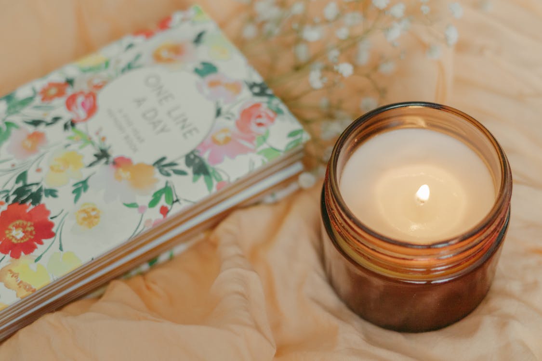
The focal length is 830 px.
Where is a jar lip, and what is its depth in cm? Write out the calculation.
Location: (439, 244)
Edges: (330, 163), (510, 190)
Size in the image = √((510 - 330)² + (190 - 163)²) = 182 px
True size ≈ 7.8 cm
Distance = focal length × true size / size in the image = 830 × 7.8 / 182 = 35.6 cm
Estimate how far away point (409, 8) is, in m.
0.48
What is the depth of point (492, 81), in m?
0.47
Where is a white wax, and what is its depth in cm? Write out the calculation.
Location: (416, 186)
Edges: (339, 177), (495, 195)
Size in the image = √((495 - 339)² + (195 - 177)²) = 157 px
True size ≈ 7.3 cm
Distance = focal length × true size / size in the image = 830 × 7.3 / 157 = 38.6 cm
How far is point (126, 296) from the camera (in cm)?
40.7
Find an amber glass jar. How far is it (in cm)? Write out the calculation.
Location: (407, 264)
Edges: (400, 329), (431, 104)
Size in the image = √((431 - 400)² + (329 - 104)²) = 227 px
True size ≈ 10.2 cm
Distance = focal length × true size / size in the image = 830 × 10.2 / 227 = 37.3 cm
